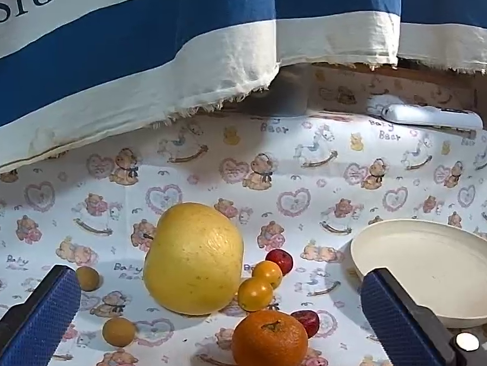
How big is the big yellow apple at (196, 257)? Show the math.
True size ≈ 8.5 cm
Opposite edges: (178, 313), (213, 208)
Size in pixels = sqrt((213 - 178)^2 + (313 - 208)^2) = 111 px
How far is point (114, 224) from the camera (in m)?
0.33
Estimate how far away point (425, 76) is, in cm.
45.6
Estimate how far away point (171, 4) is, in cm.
24.1
